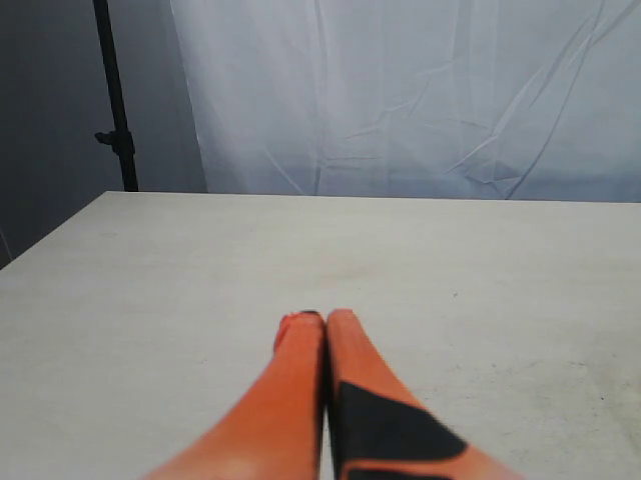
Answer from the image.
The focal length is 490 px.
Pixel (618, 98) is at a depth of 26.2 inches.
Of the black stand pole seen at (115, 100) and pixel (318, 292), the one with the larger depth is the black stand pole seen at (115, 100).
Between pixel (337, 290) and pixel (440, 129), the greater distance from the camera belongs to pixel (440, 129).
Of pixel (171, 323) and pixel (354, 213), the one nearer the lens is pixel (171, 323).
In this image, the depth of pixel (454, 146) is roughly 28.5 inches.
